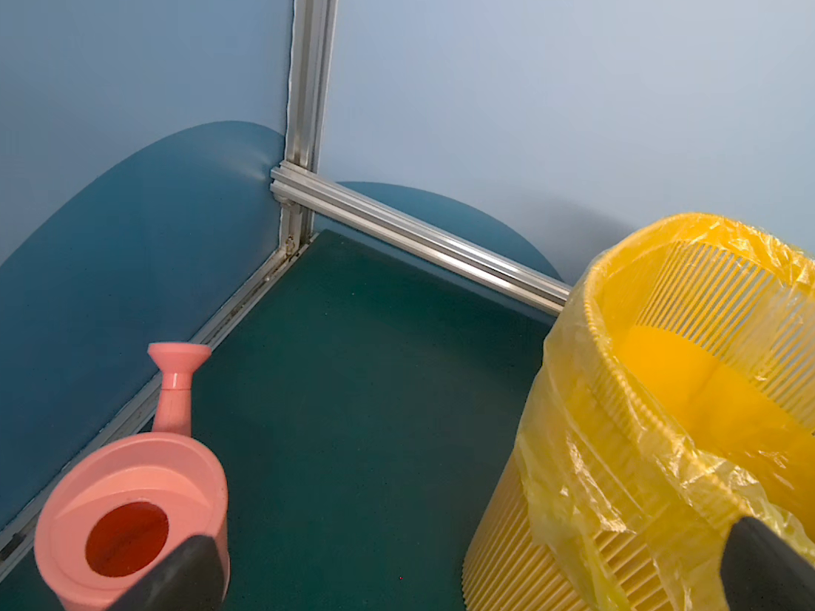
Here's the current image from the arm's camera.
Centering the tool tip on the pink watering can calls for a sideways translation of 18.7 cm left.
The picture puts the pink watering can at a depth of 29.3 cm.
